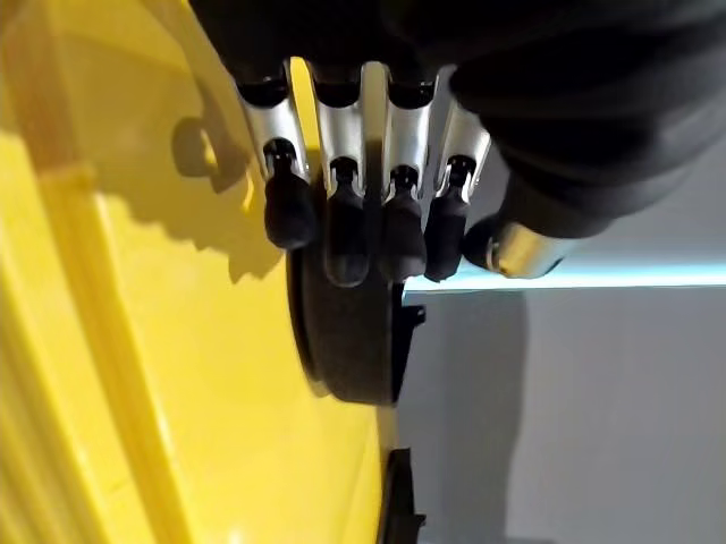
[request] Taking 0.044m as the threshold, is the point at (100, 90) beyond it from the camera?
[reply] Yep.
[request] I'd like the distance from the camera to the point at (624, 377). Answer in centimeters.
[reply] The camera is 66.1cm from the point at (624, 377).
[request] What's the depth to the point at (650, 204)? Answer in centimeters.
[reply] It's about 6.9cm away.
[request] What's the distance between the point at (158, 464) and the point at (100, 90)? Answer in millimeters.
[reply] ~109mm
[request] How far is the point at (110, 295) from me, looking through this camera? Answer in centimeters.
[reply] That's 9.4cm.
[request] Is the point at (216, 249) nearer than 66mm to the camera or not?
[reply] Nope.
